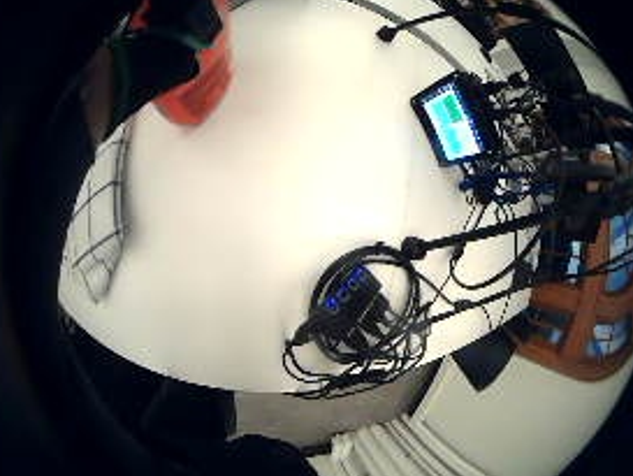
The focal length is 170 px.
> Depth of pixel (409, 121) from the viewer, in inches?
Approx. 8.8 inches.
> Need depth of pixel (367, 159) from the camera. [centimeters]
Approx. 20.7 centimeters.
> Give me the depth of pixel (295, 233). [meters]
Approx. 0.192 meters.
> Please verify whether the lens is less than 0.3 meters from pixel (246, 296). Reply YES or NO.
YES.
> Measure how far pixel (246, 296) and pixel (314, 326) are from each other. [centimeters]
Approx. 8.3 centimeters.
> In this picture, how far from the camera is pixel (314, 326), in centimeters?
Approx. 15.1 centimeters.
